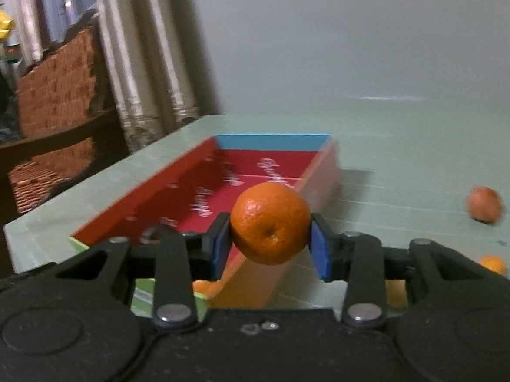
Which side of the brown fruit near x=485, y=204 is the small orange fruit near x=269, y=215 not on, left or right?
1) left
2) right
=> 2
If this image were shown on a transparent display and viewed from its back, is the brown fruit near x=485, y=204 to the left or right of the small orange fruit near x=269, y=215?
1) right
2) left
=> 2
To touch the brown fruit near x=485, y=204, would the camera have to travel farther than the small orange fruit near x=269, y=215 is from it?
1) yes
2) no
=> 1
